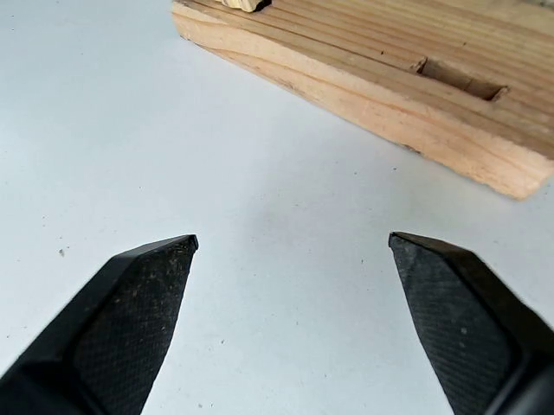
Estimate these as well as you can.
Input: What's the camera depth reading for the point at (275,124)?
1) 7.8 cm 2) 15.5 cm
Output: 2
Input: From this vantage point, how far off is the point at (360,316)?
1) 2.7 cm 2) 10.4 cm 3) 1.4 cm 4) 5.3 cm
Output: 2
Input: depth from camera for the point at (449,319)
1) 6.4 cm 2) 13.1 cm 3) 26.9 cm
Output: 1
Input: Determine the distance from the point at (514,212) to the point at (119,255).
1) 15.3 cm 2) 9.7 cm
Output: 1
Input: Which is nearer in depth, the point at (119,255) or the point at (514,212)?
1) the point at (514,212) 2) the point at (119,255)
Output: 2
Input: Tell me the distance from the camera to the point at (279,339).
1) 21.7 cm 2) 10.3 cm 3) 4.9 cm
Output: 2
